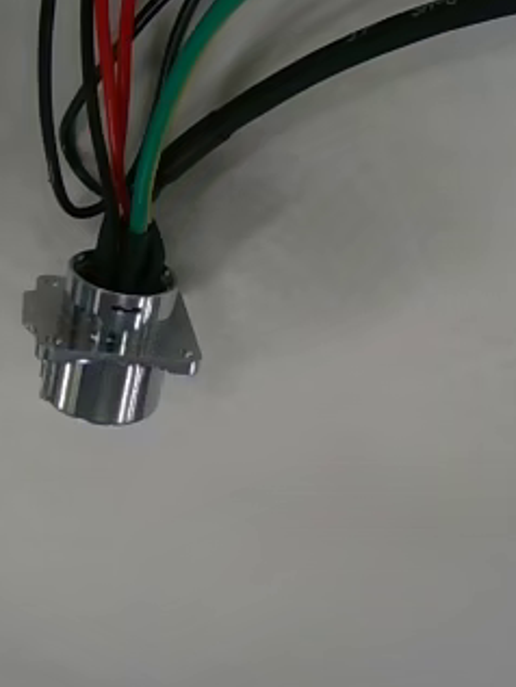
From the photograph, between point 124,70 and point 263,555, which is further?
point 263,555

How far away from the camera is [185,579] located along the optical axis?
10.73 inches

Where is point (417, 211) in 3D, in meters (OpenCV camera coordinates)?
(0.029, -0.024, 0.156)

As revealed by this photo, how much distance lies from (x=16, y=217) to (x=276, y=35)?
0.076m

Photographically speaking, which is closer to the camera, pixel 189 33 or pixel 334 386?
pixel 189 33

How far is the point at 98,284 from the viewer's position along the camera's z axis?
16.3 cm

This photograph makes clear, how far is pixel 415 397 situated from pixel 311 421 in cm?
2.7

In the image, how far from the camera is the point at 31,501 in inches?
10.43

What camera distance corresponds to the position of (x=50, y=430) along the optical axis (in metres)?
0.237

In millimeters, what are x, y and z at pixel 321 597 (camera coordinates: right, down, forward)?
(19, 75, 256)

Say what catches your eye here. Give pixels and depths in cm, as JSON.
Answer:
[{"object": "socket", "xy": [115, 339], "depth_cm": 16.2}]

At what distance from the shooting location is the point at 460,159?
0.146m

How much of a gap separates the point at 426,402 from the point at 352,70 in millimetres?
79

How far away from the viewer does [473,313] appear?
169mm

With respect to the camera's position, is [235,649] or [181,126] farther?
[235,649]

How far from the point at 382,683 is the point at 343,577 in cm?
6.0

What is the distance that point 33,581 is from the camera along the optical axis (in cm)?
30.2

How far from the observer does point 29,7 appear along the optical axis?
14.9 centimetres
